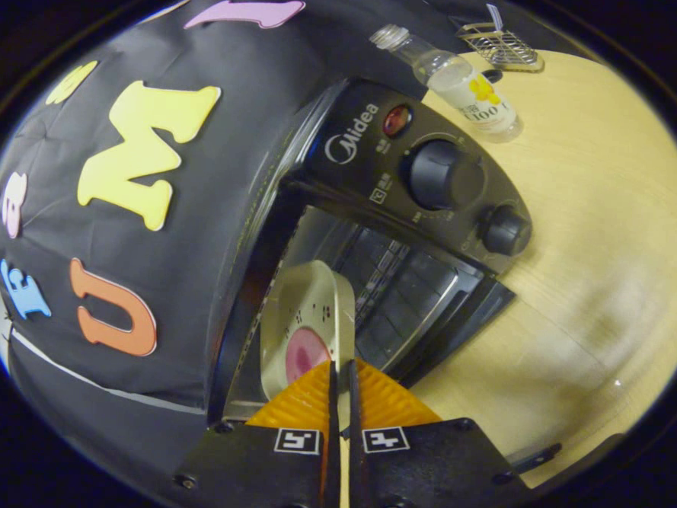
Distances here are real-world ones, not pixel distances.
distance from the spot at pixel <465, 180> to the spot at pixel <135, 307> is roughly 67.1 centimetres
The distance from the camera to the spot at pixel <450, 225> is 12.4 centimetres.
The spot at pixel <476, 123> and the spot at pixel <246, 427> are 33.1 centimetres apart.
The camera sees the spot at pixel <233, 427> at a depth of 5.8 centimetres.
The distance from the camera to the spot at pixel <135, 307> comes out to 43.0 centimetres.
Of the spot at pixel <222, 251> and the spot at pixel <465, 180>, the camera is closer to the spot at pixel <465, 180>.
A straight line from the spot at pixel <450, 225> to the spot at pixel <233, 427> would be 14.6 centimetres long.
